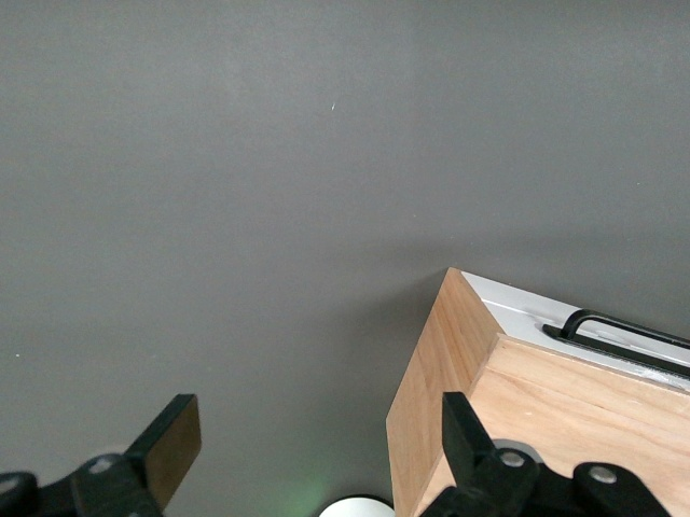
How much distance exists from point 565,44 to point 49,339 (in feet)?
2.603

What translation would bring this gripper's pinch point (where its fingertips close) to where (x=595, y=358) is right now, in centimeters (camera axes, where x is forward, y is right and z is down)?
(22.1, 24.0, 2.6)

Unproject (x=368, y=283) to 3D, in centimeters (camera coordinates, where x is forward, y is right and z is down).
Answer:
(57.1, 2.7, 2.8)

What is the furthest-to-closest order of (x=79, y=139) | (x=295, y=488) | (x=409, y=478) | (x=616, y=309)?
1. (x=295, y=488)
2. (x=616, y=309)
3. (x=79, y=139)
4. (x=409, y=478)

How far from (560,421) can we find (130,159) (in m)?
0.567

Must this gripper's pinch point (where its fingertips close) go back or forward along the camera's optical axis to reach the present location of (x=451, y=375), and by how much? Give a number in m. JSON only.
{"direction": "forward", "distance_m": 0.270}

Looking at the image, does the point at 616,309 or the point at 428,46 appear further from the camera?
the point at 616,309

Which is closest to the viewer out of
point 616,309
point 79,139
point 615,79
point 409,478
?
point 409,478

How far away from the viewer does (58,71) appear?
1.650 ft

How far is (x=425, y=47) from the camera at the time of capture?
487mm

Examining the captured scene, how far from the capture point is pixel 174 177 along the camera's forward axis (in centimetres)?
53.6

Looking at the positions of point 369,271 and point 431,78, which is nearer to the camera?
point 431,78

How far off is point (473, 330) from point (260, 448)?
420mm

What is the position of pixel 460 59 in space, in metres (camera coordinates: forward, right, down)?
(0.489, 0.133, -0.240)

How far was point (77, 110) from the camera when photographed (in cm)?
51.5

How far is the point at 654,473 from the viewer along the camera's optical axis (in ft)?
1.285

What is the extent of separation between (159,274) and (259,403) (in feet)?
0.789

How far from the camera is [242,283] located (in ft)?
1.887

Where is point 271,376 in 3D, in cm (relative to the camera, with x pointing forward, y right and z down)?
(61.5, -11.4, 16.7)

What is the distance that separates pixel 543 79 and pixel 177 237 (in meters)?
0.502

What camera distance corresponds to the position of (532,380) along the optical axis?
0.367 m

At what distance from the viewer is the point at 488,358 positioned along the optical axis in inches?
14.36

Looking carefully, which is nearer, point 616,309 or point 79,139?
point 79,139

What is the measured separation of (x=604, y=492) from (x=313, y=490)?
26.53 inches

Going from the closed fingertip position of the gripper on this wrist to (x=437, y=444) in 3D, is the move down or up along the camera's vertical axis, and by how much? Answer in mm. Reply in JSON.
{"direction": "down", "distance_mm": 117}

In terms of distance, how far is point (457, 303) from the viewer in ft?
1.592

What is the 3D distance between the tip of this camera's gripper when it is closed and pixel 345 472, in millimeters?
566
